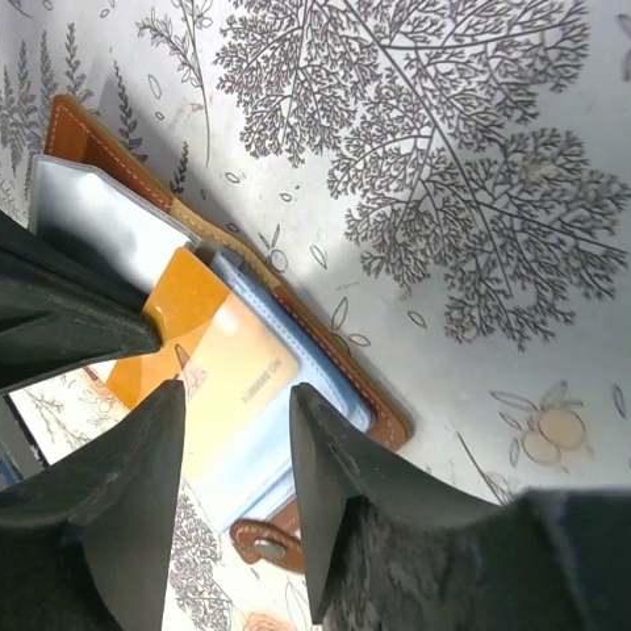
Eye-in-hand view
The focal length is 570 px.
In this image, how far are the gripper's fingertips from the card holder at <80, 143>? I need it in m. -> The card holder at <80, 143> is 0.102 m away.
